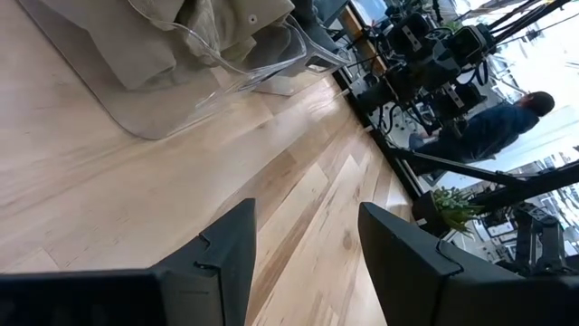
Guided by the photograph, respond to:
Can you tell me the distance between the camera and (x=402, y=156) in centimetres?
75.8

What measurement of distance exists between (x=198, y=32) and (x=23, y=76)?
114mm

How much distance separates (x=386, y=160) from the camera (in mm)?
764

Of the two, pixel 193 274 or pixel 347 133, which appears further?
pixel 347 133

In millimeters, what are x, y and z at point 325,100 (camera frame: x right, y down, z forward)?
(70, -136, 608)

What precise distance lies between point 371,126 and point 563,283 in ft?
2.391

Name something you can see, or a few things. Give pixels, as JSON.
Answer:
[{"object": "person", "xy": [479, 131]}]

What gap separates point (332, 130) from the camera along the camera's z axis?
55.9 cm

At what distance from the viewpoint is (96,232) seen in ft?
0.578

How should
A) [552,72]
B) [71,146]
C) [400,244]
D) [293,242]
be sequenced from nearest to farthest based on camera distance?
[400,244] → [71,146] → [293,242] → [552,72]

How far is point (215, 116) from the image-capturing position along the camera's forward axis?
1.026 feet

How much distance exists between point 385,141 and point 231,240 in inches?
29.11

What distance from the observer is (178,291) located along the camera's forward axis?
0.042m

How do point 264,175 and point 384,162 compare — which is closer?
point 264,175

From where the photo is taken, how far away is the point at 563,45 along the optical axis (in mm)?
3456

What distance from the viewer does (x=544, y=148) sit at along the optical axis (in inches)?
145.88

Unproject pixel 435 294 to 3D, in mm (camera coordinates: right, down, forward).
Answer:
(31, 28, 63)

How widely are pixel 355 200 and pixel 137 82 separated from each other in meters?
0.378
